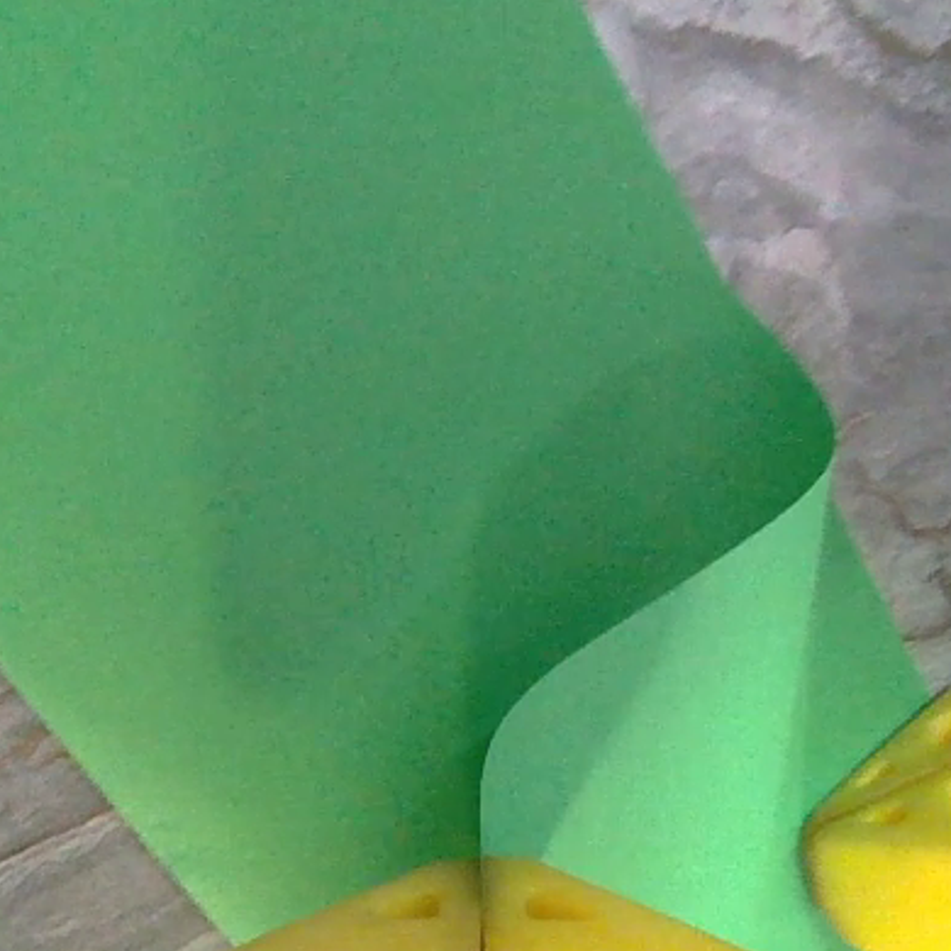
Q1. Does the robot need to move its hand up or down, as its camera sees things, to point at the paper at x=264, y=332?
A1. up

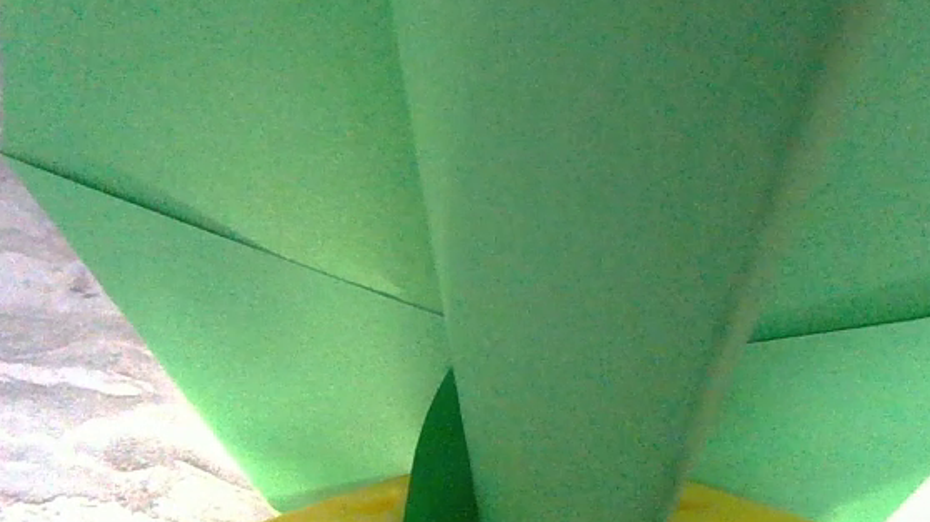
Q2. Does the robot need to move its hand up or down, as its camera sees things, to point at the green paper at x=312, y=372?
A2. up

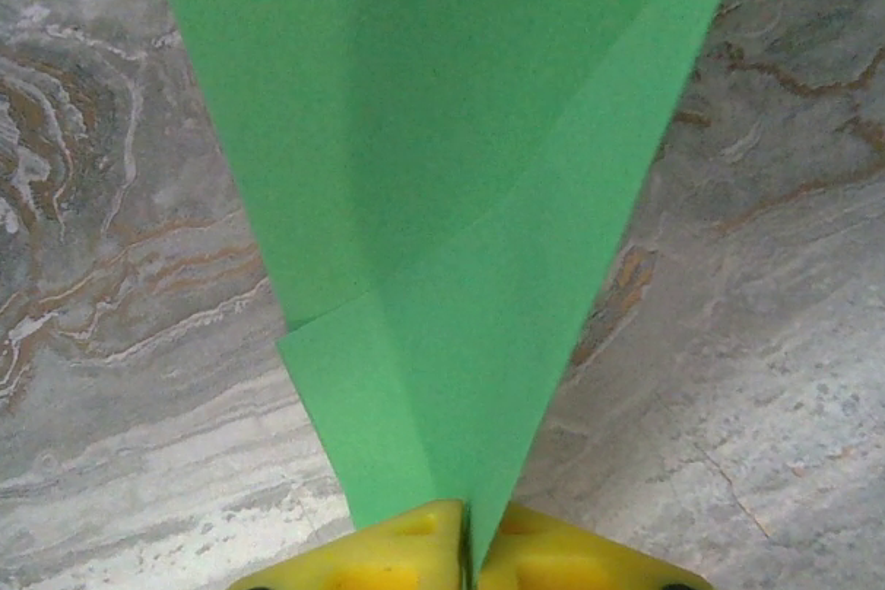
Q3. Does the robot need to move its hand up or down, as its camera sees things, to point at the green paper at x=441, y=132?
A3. up

